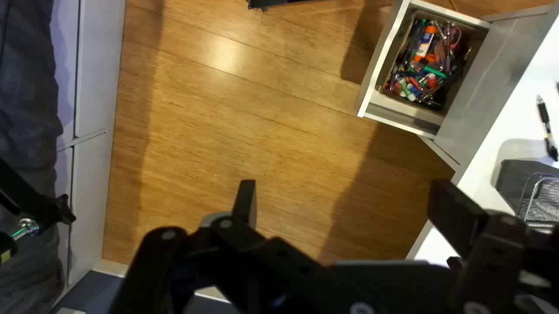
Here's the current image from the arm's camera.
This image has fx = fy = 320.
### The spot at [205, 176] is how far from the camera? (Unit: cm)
Roughly 156.6 cm from the viewpoint.

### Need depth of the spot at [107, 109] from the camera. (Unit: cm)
141.4 cm, roughly.

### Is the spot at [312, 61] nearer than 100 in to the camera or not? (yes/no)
Yes.

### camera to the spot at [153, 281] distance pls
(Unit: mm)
Looks like 88 mm.

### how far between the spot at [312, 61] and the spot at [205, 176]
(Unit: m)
About 0.739 m.

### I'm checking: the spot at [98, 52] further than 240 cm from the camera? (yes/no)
No.

